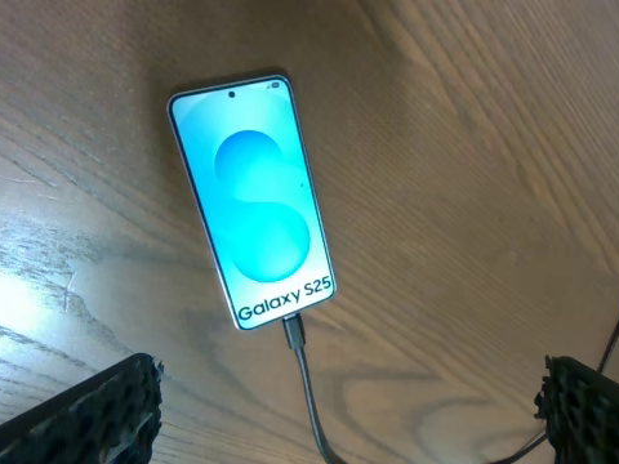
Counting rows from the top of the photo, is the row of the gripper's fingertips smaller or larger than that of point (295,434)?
Smaller

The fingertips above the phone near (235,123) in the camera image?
No

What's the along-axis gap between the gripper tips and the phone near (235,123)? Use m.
Approx. 0.167m

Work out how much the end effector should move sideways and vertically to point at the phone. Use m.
0.064m left and 0.024m up

